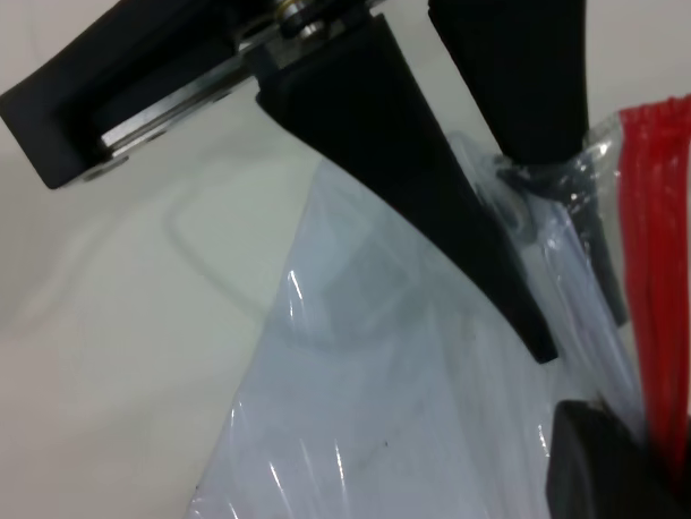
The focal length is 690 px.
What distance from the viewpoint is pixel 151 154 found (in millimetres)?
358

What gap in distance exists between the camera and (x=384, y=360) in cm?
28.0

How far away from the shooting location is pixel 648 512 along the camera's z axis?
3.54 inches

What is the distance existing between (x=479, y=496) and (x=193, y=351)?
138 millimetres

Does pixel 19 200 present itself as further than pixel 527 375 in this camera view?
Yes

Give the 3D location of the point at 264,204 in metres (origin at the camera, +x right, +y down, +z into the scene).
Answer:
(-0.038, -0.026, 0.324)

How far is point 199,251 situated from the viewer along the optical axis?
1.073ft

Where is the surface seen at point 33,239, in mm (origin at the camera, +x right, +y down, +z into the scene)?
(-164, -10, 364)

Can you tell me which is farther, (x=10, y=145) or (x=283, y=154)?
(x=10, y=145)

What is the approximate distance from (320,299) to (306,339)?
1.8cm

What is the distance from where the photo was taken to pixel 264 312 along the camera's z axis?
1.000ft

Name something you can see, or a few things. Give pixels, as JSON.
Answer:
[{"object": "red zipper", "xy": [655, 267]}]

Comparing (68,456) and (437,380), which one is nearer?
(437,380)

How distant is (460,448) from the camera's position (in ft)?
0.849

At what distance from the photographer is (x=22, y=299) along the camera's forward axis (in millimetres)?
352

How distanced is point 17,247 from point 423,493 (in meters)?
0.247

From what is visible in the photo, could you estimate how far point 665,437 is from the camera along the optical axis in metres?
0.106

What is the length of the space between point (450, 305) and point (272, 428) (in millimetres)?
89
